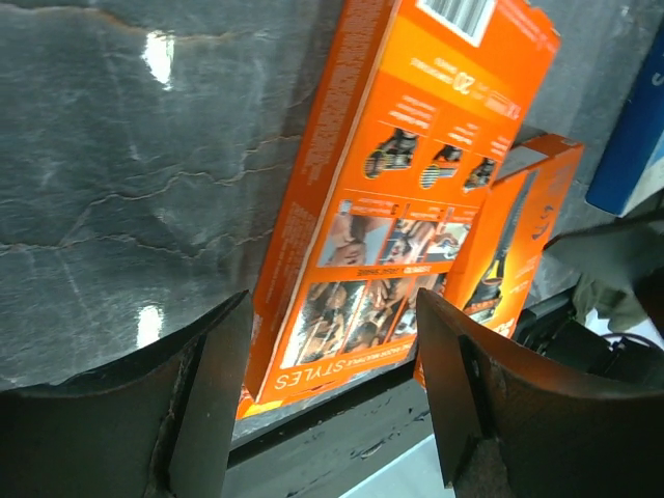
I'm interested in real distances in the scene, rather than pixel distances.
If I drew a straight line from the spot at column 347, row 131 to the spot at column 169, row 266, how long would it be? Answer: Roughly 73 mm in a straight line.
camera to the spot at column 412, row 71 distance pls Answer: Depth: 126 mm.
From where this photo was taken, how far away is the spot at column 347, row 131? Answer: Estimated at 125 mm.
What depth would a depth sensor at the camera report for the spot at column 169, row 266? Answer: 135 mm.
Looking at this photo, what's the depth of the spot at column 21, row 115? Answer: 91 mm from the camera.
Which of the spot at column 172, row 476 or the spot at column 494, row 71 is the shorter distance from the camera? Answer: It looks like the spot at column 172, row 476 is nearer.
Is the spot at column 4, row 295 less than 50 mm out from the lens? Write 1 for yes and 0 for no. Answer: 0
